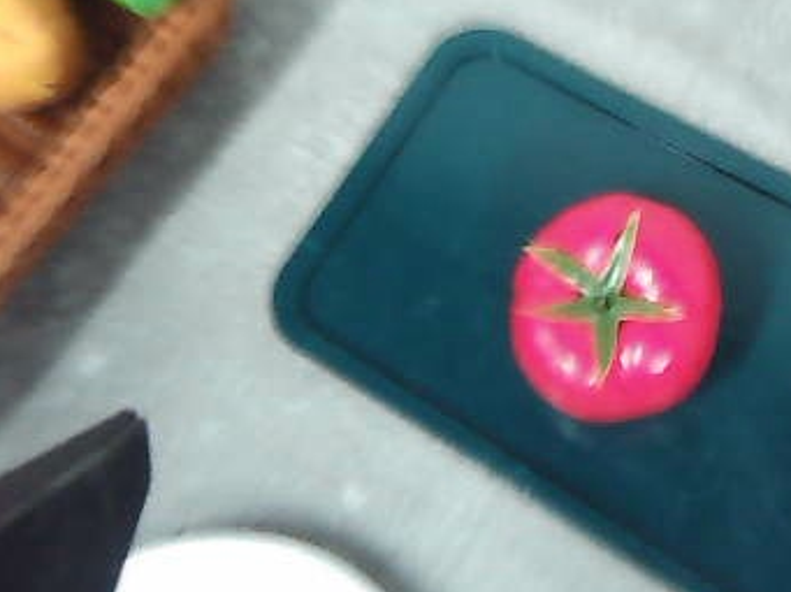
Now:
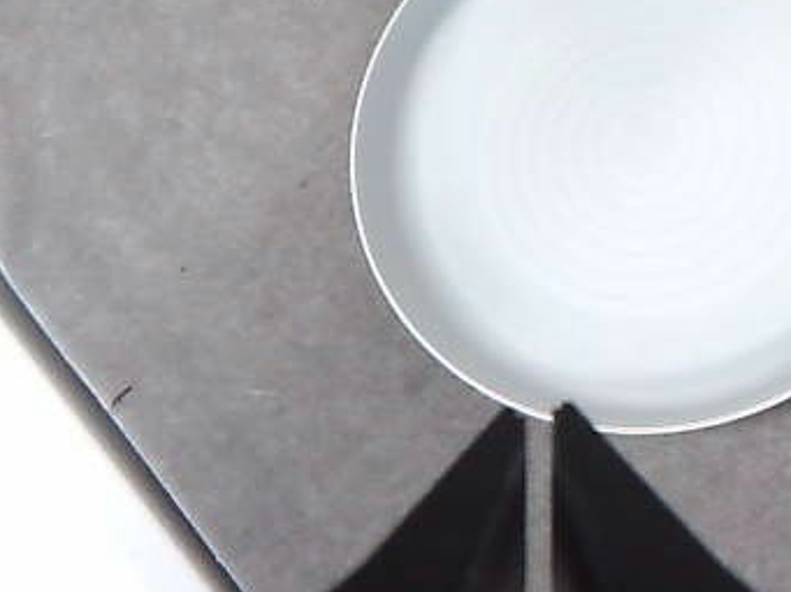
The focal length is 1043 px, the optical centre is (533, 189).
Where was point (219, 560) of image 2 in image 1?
out of view
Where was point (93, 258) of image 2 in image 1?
out of view
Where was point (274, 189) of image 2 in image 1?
out of view
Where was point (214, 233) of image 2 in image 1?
out of view
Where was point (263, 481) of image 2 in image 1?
out of view
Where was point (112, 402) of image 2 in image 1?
out of view
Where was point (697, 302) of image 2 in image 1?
out of view
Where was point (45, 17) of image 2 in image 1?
out of view
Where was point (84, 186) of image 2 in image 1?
out of view
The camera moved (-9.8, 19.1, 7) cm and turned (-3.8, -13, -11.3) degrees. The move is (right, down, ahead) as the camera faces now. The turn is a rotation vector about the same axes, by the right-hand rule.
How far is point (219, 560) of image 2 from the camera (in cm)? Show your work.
In image 1: out of view, so can't triangulate
Depth by eye: about 32.5 cm
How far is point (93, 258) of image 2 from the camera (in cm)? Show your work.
In image 1: out of view, so can't triangulate
Depth by eye: about 37.0 cm
